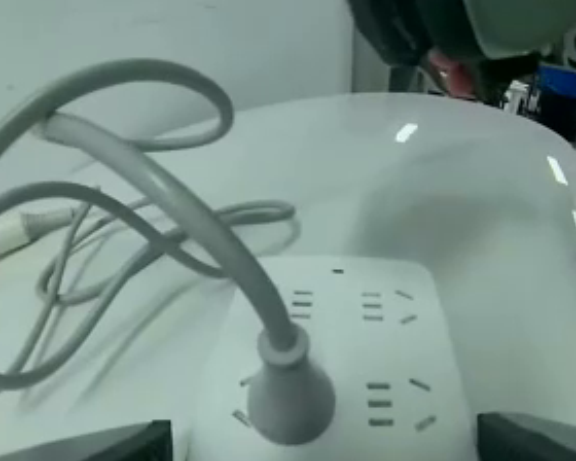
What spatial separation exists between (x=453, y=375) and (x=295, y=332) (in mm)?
74

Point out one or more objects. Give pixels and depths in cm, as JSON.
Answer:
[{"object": "table", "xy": [398, 196], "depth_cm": 24.0}]

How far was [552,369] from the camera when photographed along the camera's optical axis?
9.8 centimetres

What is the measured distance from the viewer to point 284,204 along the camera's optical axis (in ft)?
0.790

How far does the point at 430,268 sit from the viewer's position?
166 millimetres

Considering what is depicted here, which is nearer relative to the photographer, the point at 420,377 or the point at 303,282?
the point at 420,377

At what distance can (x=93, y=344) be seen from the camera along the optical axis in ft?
0.485

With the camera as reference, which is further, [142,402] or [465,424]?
[142,402]

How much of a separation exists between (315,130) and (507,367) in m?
0.358

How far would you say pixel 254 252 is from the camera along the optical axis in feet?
0.646

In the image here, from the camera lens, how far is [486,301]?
13.8 cm

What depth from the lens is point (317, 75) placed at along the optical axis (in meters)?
0.850

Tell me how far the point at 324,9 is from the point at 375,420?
99.2 cm

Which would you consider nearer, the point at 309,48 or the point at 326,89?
the point at 309,48

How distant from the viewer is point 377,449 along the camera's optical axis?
0.072 metres

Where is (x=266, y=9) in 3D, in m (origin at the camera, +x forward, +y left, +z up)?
(0.607, 0.056, 0.468)

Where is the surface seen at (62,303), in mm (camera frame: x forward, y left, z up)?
(175, 143, -41)

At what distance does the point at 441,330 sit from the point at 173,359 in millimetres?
121
